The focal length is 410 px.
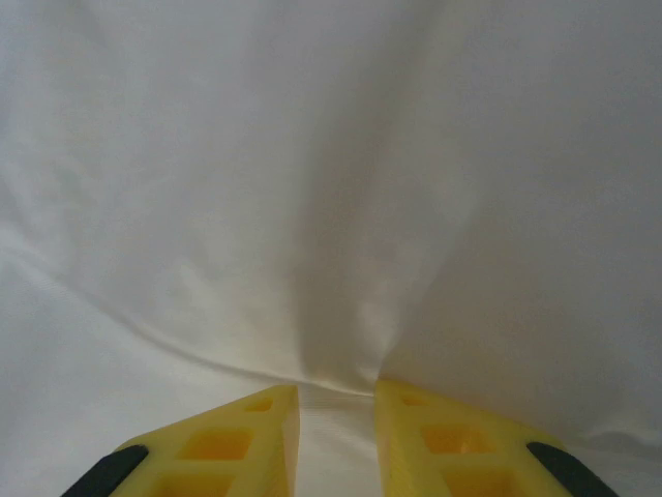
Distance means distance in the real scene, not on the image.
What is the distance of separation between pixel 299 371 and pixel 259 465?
0.152 ft

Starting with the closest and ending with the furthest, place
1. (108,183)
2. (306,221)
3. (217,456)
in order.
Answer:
1. (217,456)
2. (306,221)
3. (108,183)

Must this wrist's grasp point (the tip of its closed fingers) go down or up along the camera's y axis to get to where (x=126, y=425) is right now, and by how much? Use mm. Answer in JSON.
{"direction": "down", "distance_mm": 23}

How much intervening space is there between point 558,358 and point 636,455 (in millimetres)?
24

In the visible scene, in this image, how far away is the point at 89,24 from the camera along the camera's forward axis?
4.31 inches

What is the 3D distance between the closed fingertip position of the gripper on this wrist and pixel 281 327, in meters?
0.024

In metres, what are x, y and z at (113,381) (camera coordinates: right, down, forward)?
(-0.072, 0.044, 0.132)

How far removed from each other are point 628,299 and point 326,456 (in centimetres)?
8.1

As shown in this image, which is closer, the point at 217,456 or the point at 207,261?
the point at 217,456

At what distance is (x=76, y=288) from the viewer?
0.131m

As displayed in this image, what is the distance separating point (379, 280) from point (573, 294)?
3.9 cm

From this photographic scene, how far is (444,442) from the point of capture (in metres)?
0.073

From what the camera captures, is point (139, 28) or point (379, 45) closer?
point (379, 45)

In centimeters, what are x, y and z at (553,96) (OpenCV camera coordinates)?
(4.1, -2.8, 7.4)

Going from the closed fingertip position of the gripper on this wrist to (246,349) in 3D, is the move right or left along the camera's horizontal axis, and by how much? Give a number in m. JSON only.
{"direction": "left", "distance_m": 0.024}

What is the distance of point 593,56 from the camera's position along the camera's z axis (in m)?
0.070

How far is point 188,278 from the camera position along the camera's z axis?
0.113m

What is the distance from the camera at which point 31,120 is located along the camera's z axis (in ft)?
0.409

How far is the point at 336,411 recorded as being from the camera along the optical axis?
0.104 metres

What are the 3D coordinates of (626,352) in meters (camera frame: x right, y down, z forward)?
(0.057, 0.020, 0.077)

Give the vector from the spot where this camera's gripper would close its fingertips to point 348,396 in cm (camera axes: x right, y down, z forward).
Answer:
(0.3, 0.2, 0.9)

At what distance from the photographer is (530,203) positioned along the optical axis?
0.258ft

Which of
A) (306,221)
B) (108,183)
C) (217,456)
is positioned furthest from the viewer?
(108,183)

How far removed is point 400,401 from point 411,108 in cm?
6.0

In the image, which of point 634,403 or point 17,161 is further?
point 17,161

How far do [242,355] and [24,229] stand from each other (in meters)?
0.091

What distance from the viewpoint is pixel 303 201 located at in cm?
9.6
